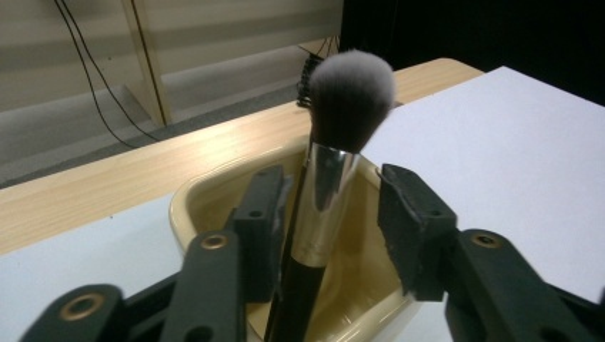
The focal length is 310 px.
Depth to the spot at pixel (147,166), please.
303 mm

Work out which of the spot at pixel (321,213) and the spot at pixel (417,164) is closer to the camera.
The spot at pixel (321,213)

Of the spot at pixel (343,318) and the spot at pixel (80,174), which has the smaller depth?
The spot at pixel (343,318)

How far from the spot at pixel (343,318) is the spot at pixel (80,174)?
269 mm

